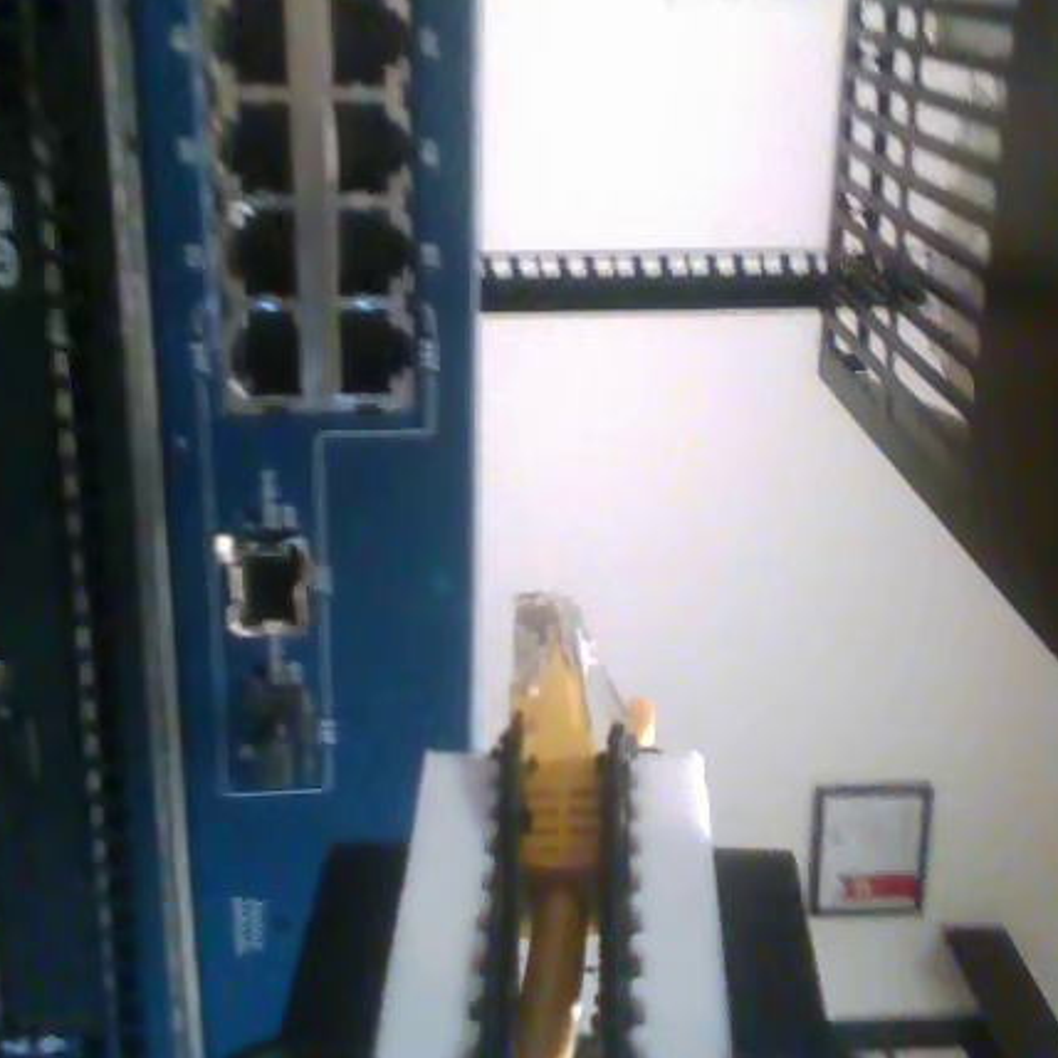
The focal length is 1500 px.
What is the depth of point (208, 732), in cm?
21.8
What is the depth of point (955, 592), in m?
4.140
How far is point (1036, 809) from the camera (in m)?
4.604
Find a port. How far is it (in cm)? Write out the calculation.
Pixel: (265, 564)
Endpoints: (228, 585), (309, 579)
Apparent size = √((309 - 228)² + (585 - 579)²) = 81 px
Real size ≈ 1.1 cm
Distance = focal length × real size / apparent size = 1500 × 1.1 / 81 = 20.4 cm
